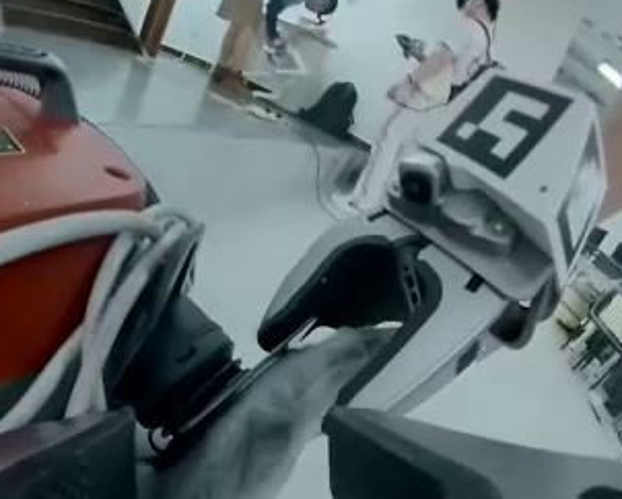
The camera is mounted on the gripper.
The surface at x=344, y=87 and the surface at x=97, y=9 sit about 7.4 feet from each other.
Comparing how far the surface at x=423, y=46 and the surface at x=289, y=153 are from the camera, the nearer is the surface at x=289, y=153.
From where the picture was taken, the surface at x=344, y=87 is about 9.0 feet away.
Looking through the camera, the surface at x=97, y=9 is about 6.0 feet away.
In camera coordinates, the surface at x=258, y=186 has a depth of 4.0 feet.
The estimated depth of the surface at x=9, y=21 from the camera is 3.7 feet.
